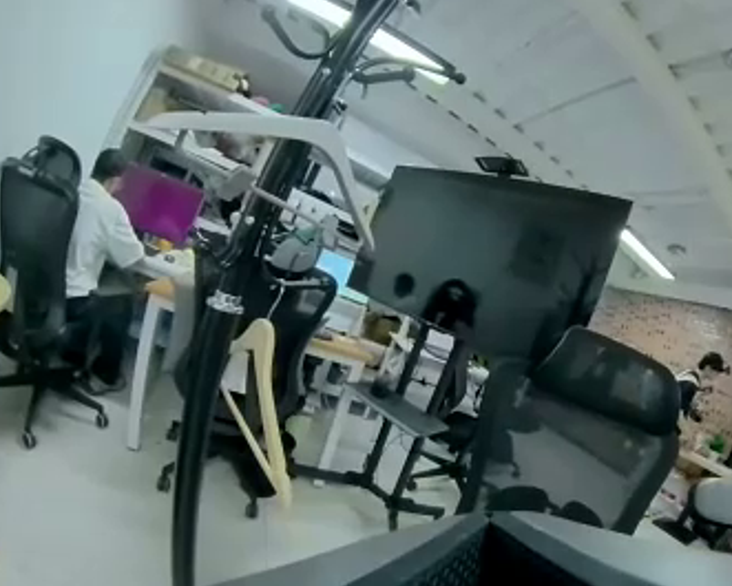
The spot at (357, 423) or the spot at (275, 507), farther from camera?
spot at (357, 423)
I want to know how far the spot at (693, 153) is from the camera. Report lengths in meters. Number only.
1.44
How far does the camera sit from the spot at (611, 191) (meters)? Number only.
2.80
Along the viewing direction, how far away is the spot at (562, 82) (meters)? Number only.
1.94
